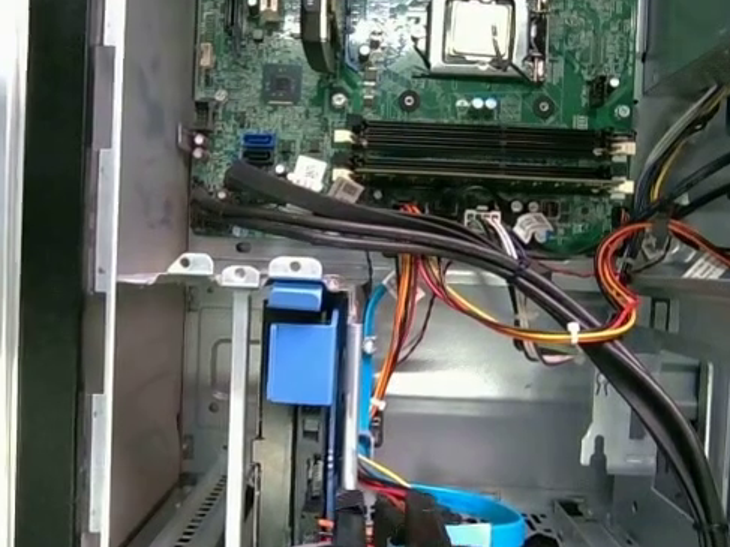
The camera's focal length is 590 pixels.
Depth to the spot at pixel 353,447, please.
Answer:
8.0 inches.
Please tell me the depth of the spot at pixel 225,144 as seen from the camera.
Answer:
13.0 inches.
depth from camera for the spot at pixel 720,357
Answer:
9.6 inches.
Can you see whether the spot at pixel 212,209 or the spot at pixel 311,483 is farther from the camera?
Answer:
The spot at pixel 212,209.
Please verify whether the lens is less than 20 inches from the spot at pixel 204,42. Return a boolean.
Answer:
True
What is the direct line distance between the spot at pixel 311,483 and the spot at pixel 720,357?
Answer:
6.8 inches.
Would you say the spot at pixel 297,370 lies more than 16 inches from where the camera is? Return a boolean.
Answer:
False
